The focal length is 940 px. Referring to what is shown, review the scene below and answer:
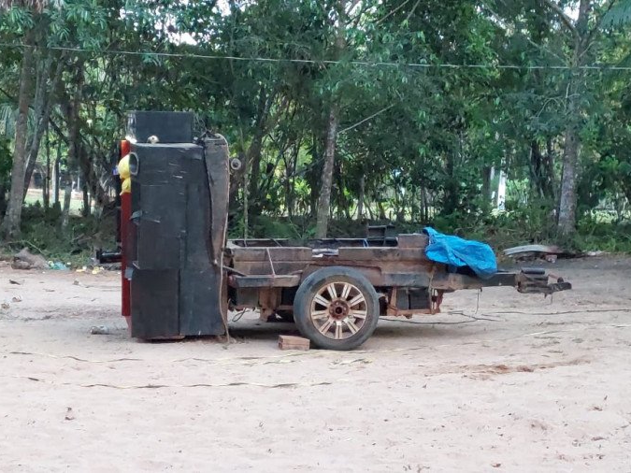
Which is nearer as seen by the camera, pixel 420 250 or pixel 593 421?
pixel 593 421

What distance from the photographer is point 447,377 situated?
24.6 feet

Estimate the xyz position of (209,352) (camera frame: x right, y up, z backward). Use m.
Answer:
(-0.99, -1.09, -8.72)

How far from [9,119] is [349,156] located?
8.70m

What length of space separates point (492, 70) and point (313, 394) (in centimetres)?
1462

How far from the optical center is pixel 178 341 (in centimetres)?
919

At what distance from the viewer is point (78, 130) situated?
22357 millimetres

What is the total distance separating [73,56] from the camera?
20.2 meters

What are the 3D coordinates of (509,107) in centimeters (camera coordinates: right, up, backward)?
(409, 273, -1983)

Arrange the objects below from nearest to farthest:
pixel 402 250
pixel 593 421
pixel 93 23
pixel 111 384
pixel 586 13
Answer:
pixel 593 421 → pixel 111 384 → pixel 402 250 → pixel 93 23 → pixel 586 13

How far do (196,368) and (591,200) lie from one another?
1806cm

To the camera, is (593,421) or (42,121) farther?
(42,121)

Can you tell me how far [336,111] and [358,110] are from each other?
1.28 meters

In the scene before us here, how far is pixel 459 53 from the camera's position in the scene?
20.1 metres

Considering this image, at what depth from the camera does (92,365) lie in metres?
8.07

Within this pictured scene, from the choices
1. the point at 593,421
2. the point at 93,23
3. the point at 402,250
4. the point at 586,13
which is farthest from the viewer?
the point at 586,13

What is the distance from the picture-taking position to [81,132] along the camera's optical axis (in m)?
22.6

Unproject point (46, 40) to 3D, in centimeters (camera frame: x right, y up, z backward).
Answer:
(-549, 399, -1896)

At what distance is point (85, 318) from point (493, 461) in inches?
266

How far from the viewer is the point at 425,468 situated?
17.2 ft

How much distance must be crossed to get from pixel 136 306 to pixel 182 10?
11345 millimetres

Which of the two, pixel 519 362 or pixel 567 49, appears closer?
pixel 519 362

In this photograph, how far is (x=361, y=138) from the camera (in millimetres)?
22208
